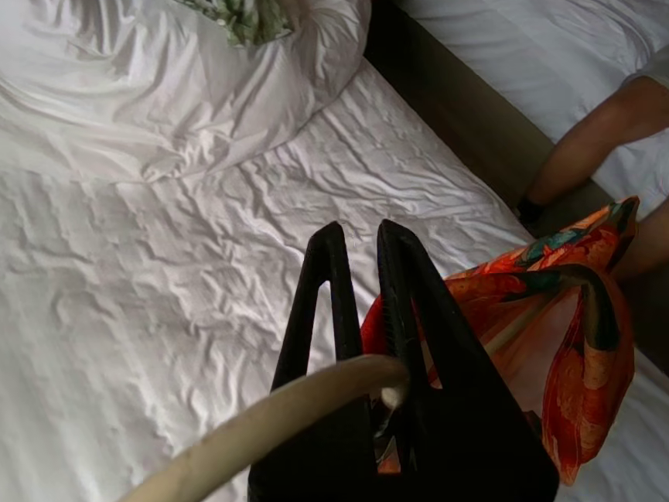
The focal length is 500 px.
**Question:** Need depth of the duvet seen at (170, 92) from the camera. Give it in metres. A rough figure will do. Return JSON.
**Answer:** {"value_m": 0.93}

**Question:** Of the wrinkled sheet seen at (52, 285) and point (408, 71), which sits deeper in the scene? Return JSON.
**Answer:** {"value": "point (408, 71)"}

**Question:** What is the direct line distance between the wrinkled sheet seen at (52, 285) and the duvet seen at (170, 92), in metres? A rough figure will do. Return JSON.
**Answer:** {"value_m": 0.41}

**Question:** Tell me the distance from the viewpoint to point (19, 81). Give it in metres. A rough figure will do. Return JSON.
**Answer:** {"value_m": 0.90}

